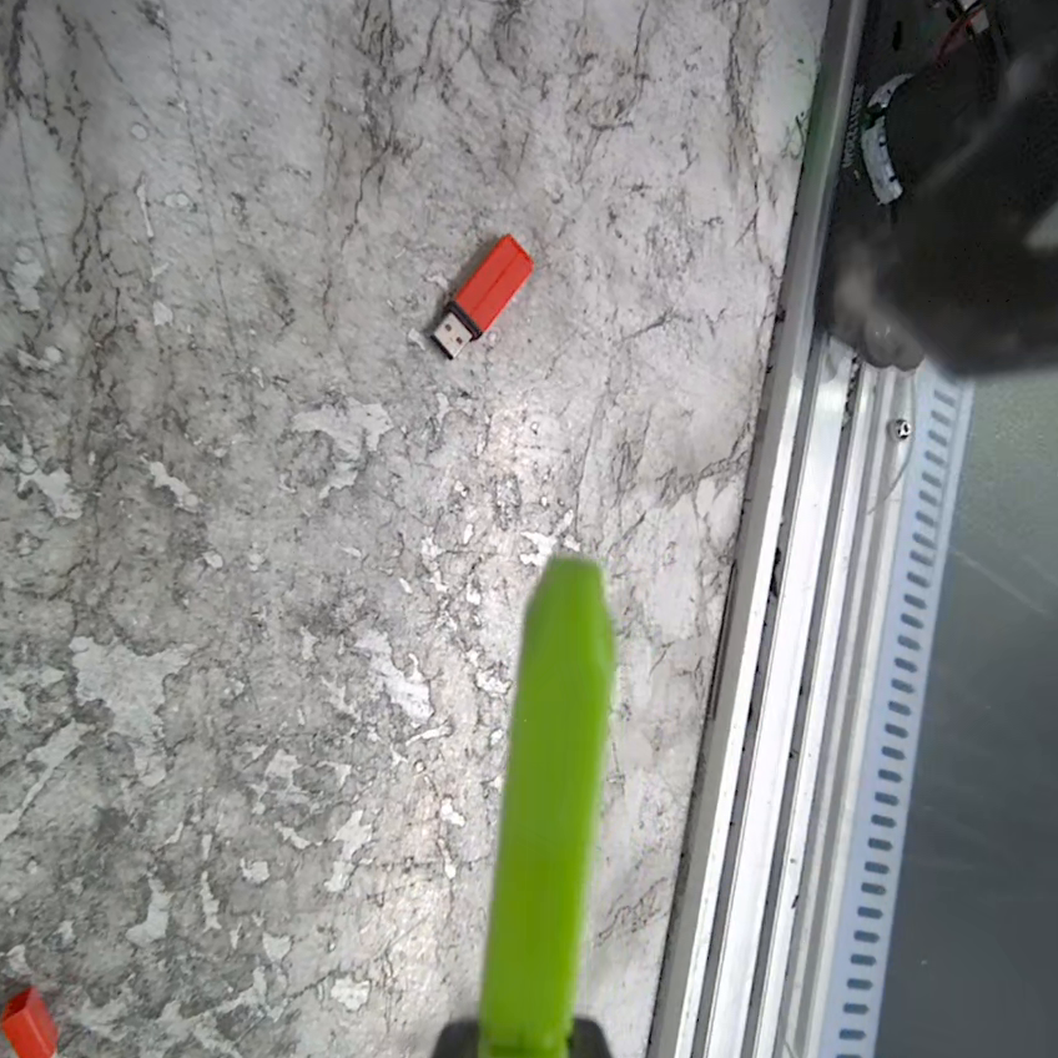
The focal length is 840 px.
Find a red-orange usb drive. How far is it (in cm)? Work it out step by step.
Pixel: (505, 267)
Opposite edges: (442, 349), (522, 248)
Size in the image = sqrt((522 - 442)**2 + (349 - 248)**2) = 129 px
Actual size ~ 5.0 cm
Distance from the camera = focal length * actual size / size in the image = 840 * 5.0 / 129 = 32.6 cm
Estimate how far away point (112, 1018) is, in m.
0.257
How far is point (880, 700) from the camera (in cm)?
41.8
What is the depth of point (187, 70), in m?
0.275
